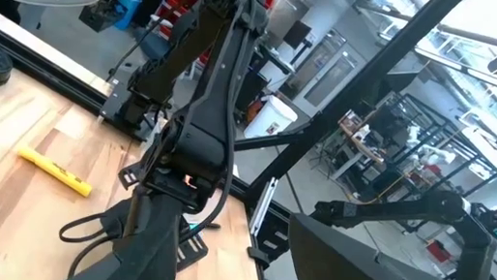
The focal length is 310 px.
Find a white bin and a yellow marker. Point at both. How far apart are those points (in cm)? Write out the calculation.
White bin: pixel (277, 115), depth ≈ 396.2 cm
Yellow marker: pixel (27, 153), depth ≈ 46.7 cm
Gap across the image ≈ 135.7 cm
Depth gap = 396.2 − 46.7 = 349.5 cm
Total distance = √(gap across the image² + depth gap²) = √(135.7² + 349.5²) = 374.9 cm
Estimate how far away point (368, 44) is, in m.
4.682
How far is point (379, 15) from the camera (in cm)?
455.7
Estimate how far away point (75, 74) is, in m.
0.748
